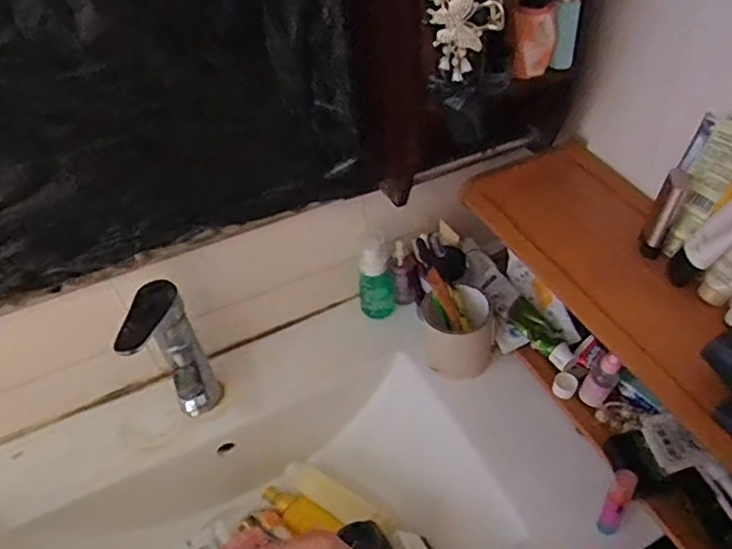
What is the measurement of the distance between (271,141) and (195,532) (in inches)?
18.05

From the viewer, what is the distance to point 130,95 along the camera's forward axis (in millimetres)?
553

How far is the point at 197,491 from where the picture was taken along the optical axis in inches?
28.63

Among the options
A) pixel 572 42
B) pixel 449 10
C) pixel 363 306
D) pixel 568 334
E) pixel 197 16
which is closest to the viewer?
pixel 449 10

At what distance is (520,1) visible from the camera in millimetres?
596

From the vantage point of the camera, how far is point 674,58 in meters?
0.645

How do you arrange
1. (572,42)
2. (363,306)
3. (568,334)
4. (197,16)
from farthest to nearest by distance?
(363,306) > (568,334) > (572,42) > (197,16)

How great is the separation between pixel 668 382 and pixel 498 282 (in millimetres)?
281

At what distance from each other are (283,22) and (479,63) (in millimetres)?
182

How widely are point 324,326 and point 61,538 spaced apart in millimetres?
374

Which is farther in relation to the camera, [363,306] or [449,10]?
[363,306]

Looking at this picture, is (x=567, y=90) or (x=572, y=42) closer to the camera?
(x=572, y=42)

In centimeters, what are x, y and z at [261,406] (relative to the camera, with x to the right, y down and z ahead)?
(-12.7, 16.4, 75.4)

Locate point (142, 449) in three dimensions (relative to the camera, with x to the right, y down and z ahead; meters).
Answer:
(-0.254, 0.202, 0.714)

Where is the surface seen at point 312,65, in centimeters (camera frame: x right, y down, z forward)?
(-4.9, -20.2, 59.2)

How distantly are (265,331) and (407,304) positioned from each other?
0.194 meters

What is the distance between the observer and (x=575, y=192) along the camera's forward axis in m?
0.698

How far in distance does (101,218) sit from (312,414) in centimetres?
35.1

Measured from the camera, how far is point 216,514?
731 mm

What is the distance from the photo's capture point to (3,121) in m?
0.525

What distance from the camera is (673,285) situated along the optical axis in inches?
22.93

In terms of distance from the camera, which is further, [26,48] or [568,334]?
[568,334]

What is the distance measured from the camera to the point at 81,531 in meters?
0.680
